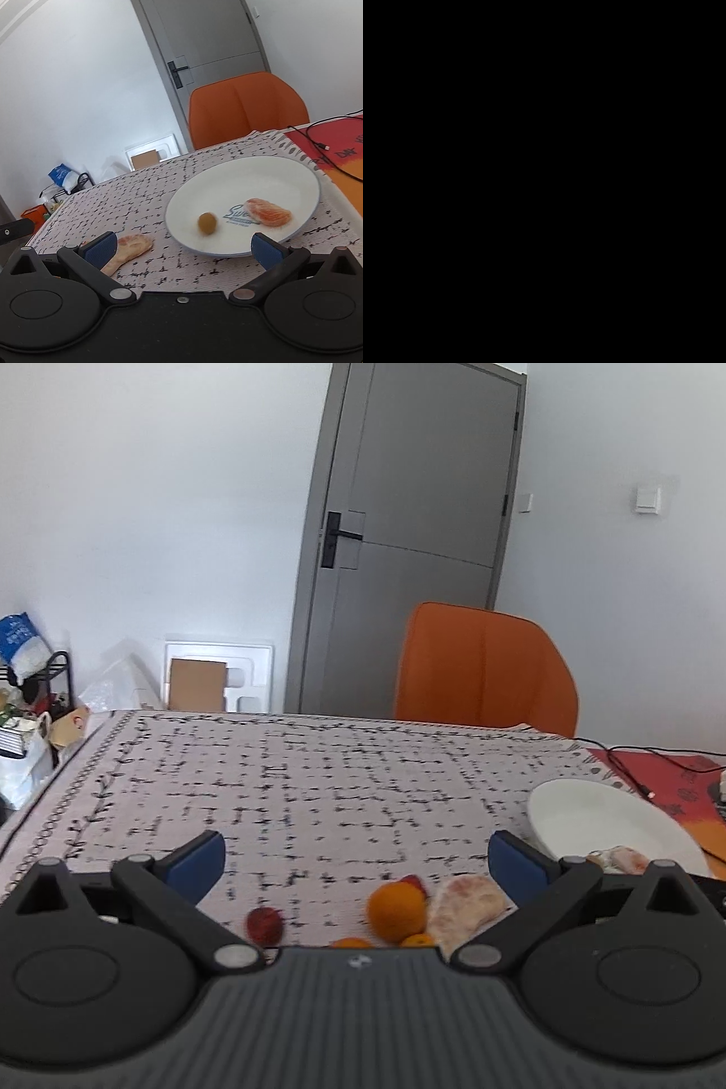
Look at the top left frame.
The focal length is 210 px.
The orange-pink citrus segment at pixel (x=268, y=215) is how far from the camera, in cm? 22.9 cm
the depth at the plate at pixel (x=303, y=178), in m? 0.248 m
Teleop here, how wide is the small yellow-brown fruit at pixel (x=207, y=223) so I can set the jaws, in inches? 1.0 in
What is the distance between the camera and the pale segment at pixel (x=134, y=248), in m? 0.279 m
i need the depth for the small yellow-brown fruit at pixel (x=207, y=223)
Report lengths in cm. 25.8 cm
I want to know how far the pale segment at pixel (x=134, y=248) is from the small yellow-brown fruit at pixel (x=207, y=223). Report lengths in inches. 4.3 in
